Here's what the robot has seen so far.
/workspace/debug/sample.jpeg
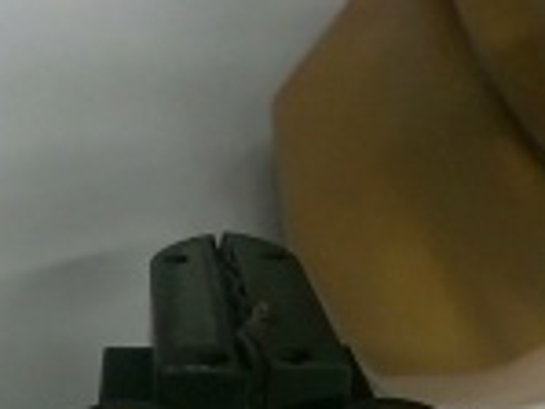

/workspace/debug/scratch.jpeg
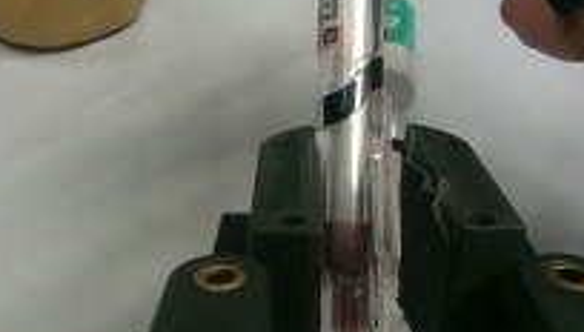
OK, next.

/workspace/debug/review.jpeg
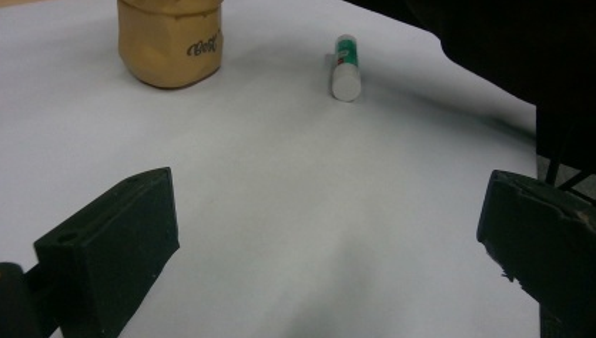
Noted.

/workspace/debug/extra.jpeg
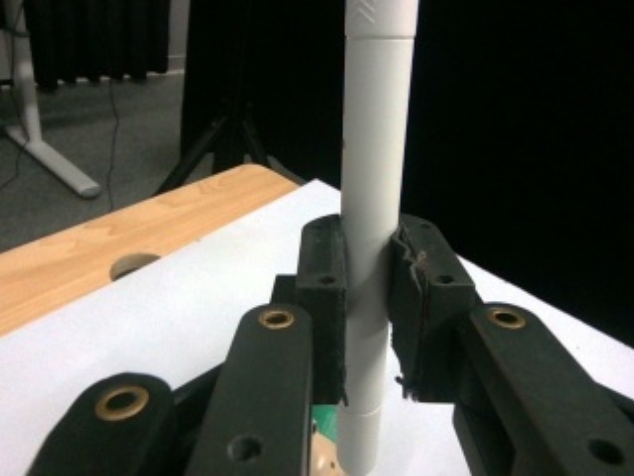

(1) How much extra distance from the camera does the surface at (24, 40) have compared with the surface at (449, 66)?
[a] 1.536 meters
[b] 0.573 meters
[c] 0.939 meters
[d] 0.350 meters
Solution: b
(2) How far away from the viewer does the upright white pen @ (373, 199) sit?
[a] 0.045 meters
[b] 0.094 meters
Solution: b
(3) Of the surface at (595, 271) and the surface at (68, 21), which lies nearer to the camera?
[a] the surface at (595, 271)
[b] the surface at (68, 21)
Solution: a
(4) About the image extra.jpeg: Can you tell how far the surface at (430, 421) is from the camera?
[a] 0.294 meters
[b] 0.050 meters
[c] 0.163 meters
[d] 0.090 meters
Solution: a
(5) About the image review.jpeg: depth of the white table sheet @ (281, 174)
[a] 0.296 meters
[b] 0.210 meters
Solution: b
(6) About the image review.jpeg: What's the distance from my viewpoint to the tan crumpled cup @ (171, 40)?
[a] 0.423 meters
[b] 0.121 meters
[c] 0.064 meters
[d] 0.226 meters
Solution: d
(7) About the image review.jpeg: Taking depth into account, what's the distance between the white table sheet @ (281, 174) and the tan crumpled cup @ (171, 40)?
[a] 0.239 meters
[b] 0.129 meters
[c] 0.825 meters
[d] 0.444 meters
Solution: b
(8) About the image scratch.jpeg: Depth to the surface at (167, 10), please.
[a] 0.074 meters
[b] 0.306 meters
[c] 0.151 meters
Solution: b
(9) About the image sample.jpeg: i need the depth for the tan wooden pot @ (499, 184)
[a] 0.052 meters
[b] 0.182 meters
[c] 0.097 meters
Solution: c
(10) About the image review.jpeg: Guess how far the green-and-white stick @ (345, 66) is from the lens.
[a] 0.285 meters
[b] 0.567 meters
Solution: a
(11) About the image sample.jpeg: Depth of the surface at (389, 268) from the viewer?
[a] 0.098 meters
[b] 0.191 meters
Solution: a
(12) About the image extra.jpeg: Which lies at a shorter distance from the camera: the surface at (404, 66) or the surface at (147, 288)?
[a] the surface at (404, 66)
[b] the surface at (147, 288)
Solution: a
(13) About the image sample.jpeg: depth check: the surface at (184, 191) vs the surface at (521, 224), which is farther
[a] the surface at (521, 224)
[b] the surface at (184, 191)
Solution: b
